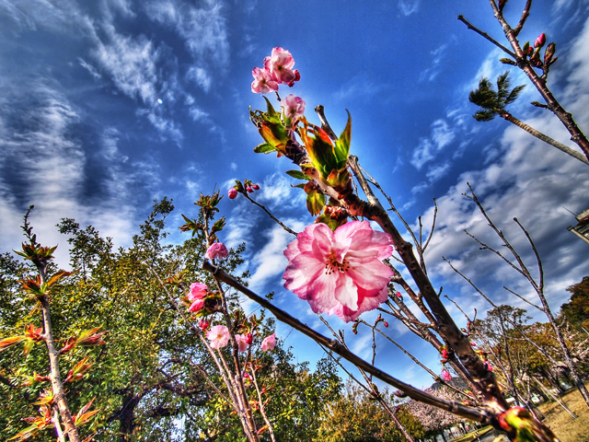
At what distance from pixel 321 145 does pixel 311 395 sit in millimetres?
12156

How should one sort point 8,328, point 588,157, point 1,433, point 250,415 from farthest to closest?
point 8,328 → point 1,433 → point 588,157 → point 250,415

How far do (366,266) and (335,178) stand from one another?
0.84 feet

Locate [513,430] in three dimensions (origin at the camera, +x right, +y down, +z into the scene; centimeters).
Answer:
(29, 28, 33)

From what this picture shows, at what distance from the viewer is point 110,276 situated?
29.2ft

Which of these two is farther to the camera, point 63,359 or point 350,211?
point 63,359

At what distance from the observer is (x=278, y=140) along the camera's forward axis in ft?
2.63

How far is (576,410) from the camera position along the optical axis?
1489 cm

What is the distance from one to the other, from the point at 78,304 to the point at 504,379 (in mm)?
10643

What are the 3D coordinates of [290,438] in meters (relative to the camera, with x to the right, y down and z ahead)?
(-0.15, 7.68, 8.81)

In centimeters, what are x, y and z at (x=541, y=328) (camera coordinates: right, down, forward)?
(2118, 919, 2141)

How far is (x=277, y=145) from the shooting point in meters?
0.81

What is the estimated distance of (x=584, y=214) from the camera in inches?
786

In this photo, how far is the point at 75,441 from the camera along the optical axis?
1.36 meters

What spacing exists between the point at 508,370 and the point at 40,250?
490 cm

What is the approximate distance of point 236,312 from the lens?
149 cm

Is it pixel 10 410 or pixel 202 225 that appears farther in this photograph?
pixel 10 410

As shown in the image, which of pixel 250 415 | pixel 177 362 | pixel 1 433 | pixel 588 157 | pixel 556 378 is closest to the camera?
pixel 250 415

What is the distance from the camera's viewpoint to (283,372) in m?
11.0

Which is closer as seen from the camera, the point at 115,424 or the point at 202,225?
the point at 202,225

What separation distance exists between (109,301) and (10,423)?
3050mm

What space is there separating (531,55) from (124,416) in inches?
492

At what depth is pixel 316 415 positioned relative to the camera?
11.2 m
